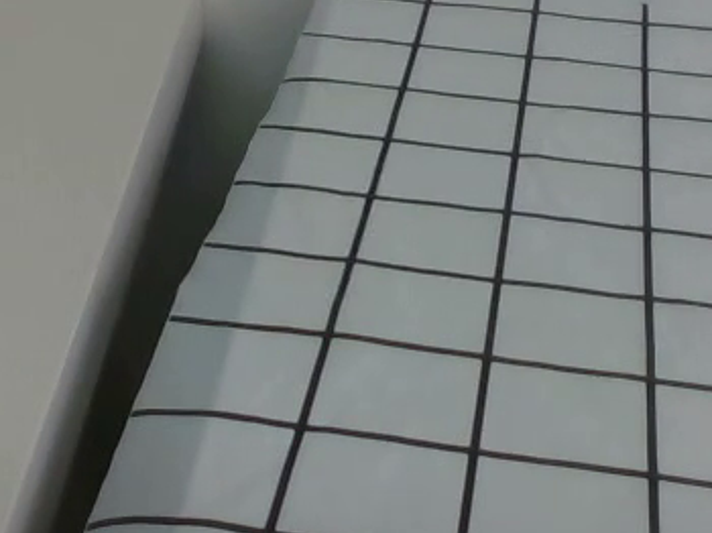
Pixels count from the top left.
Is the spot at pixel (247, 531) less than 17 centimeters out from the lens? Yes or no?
no
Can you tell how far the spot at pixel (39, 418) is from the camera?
About 0.342 meters from the camera.
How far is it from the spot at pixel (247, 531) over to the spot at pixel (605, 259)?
Estimated: 0.163 meters.
